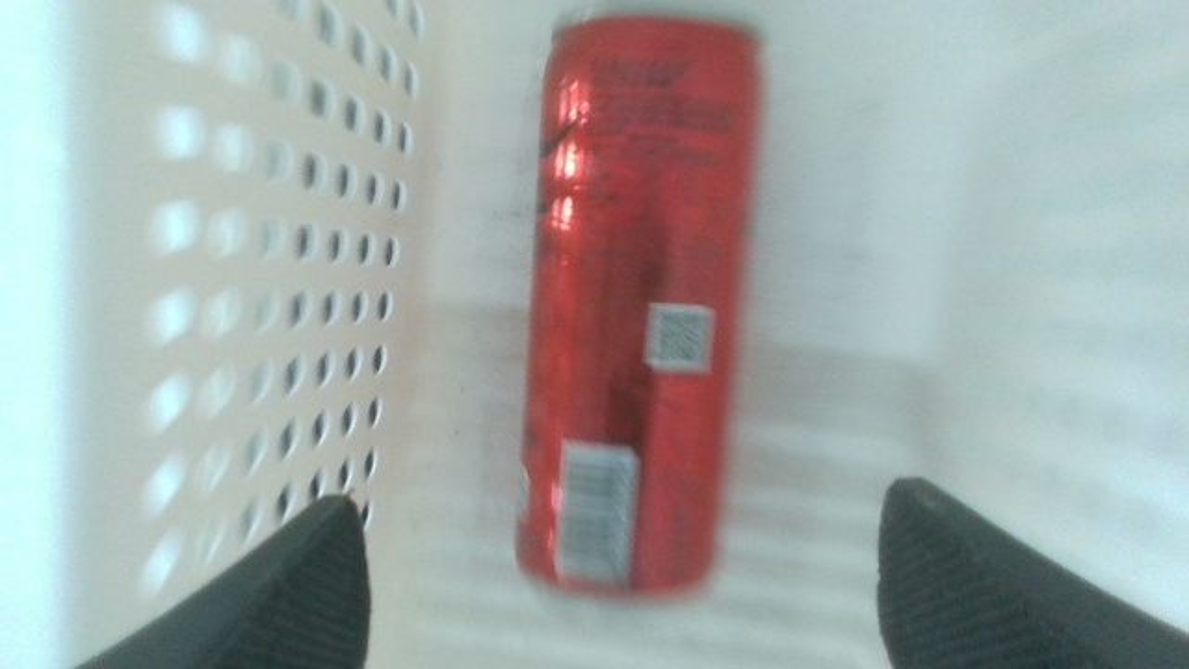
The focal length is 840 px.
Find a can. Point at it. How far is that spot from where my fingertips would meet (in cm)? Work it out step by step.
Where the fingertips would meet: at (630, 540), depth ≈ 11.9 cm
Can: at (640, 279), depth ≈ 19.8 cm
Forward = object depth - fingertip depth = 19.8 - 11.9 = 7.9 cm
Right of the fingertips ≈ 0.5 cm
Down from the fingertips ≈ -4.3 cm
Straight-line distance = √(forward² + right² + down²) = √(7.9² + 0.5² + (-4.3)²) = 9.0 cm
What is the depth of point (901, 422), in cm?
24.3
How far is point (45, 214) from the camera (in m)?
0.127
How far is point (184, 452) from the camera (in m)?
0.161
